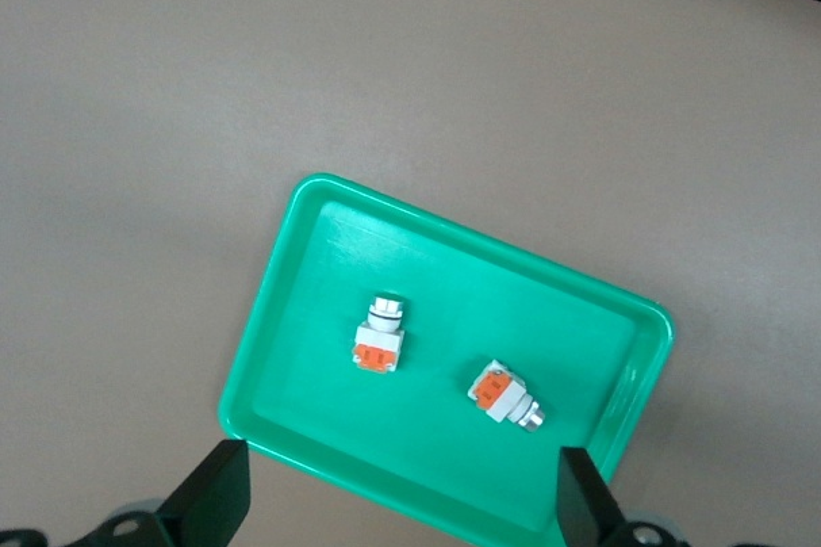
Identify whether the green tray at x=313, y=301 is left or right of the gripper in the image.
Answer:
Left
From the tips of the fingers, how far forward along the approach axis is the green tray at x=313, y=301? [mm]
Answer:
Approx. 307 millimetres
